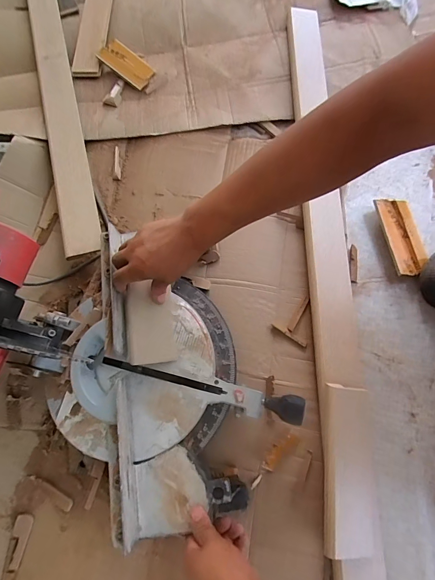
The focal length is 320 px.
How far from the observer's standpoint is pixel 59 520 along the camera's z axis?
0.481 m

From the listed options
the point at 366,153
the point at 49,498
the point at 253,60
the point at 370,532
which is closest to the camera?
the point at 366,153

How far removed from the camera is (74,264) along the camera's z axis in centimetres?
60.4

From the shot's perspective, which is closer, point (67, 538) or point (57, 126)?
point (67, 538)

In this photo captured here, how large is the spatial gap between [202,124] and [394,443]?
0.673m

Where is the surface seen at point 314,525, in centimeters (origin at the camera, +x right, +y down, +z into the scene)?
(14.0, 34.0, 46.7)

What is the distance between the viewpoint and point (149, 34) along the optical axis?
28.96 inches

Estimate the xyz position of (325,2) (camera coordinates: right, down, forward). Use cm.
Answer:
(23.8, -63.3, 71.0)

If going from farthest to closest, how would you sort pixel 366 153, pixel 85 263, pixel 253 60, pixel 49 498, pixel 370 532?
pixel 253 60, pixel 85 263, pixel 49 498, pixel 370 532, pixel 366 153

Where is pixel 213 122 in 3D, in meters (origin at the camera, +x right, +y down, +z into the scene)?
(-0.008, -0.344, 0.666)

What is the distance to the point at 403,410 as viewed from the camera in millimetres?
507

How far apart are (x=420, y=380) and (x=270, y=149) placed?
17.22 inches

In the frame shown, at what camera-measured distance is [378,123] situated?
0.931 ft

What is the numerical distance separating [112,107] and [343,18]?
0.534 metres

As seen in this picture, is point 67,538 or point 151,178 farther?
point 151,178

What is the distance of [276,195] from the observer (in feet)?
1.180

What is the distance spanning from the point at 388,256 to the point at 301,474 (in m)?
0.391

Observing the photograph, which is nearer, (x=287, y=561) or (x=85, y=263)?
(x=287, y=561)

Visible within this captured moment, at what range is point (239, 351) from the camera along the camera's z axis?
54.3 cm

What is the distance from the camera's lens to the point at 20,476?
50.0 cm

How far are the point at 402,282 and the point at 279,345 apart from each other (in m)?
0.238

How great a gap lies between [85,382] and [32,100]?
58.6 cm

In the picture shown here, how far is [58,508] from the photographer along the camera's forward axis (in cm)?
48.9
